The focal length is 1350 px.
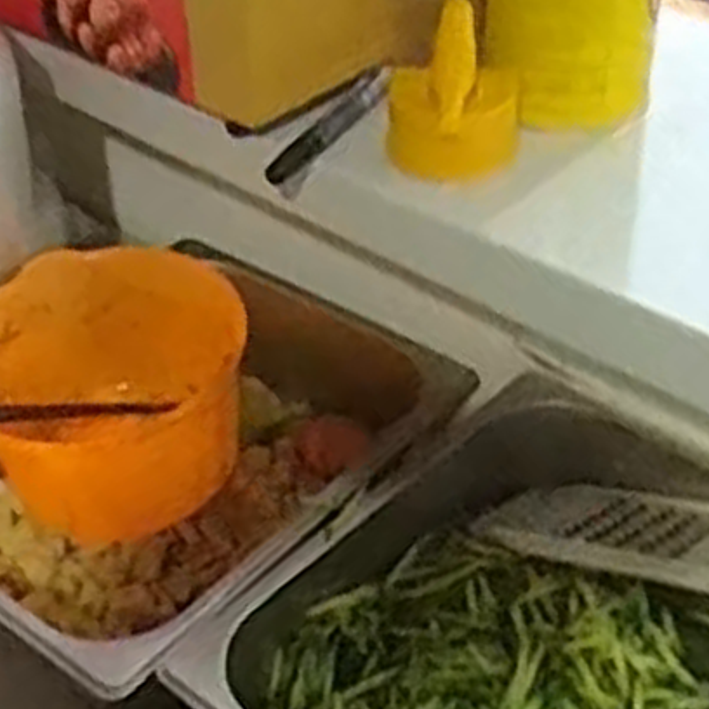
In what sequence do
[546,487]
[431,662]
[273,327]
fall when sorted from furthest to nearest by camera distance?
[273,327]
[546,487]
[431,662]

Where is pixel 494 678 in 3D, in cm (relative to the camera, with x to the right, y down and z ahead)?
(7.5, 17.4, 72.7)

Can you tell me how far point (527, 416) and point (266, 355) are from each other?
0.704 ft

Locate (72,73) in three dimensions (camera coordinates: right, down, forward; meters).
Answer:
(-0.206, -0.205, 0.982)

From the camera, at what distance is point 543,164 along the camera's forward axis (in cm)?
74.5

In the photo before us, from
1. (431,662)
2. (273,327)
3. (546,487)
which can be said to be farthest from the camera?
(273,327)

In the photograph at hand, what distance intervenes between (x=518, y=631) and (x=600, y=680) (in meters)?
0.052

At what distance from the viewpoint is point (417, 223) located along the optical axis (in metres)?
0.755

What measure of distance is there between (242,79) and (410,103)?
0.117 m

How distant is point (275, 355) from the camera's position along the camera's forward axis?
0.965 metres

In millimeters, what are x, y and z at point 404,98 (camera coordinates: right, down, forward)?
(27, -143, 762)

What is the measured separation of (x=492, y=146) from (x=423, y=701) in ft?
0.984

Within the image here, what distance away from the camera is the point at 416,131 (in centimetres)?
75.3

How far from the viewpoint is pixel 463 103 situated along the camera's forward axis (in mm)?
741

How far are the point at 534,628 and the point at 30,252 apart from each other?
41.5 cm

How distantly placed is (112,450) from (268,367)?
0.723ft

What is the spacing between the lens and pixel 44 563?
32.92 inches

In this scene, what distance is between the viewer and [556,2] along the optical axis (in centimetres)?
76.4

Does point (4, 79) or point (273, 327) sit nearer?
point (4, 79)

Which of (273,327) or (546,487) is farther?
(273,327)

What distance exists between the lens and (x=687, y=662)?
0.741 m

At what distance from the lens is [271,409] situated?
3.034ft
